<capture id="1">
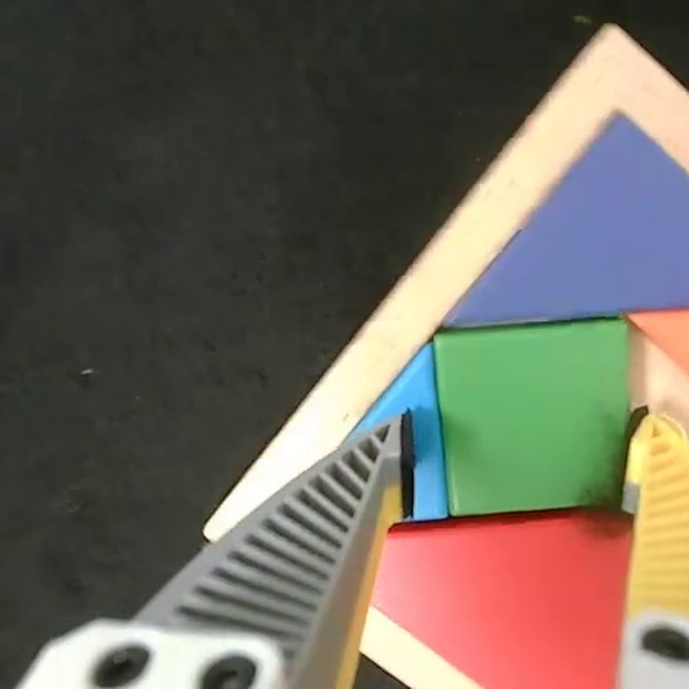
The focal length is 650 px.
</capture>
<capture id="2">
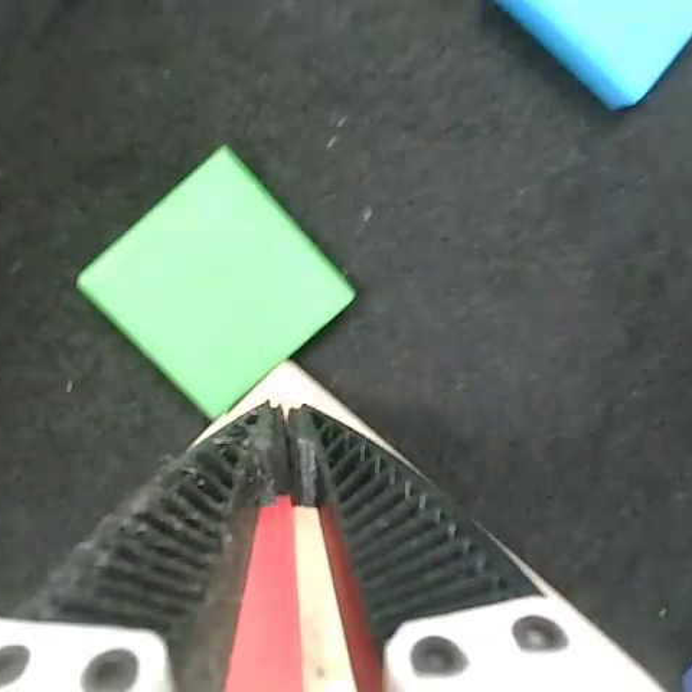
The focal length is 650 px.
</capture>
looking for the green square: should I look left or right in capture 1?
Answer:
Right.
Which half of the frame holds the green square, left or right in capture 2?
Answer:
Left.
